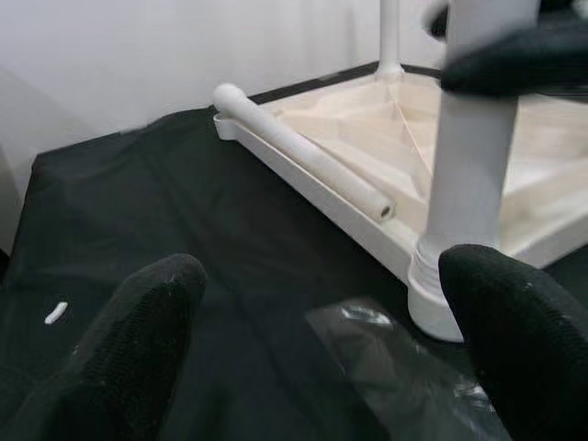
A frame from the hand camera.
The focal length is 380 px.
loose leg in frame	1
